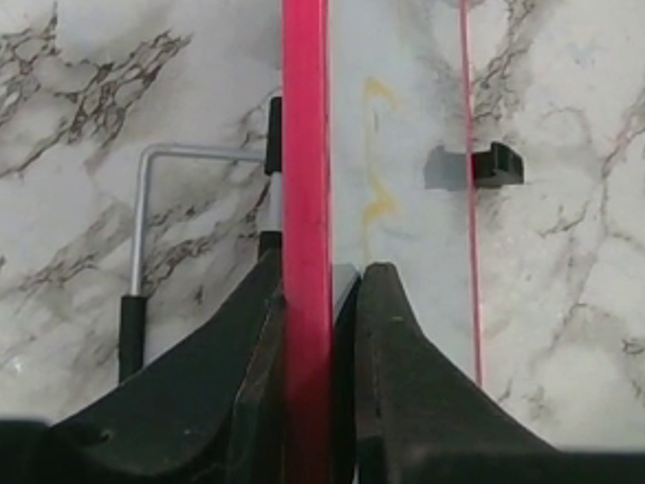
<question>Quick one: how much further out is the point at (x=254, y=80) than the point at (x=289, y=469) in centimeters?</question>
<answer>~27.7 centimeters</answer>
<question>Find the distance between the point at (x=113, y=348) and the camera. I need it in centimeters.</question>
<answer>~35.8 centimeters</answer>
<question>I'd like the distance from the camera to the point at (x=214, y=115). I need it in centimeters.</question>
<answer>~38.0 centimeters</answer>
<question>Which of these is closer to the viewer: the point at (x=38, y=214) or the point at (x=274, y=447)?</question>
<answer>The point at (x=274, y=447)</answer>
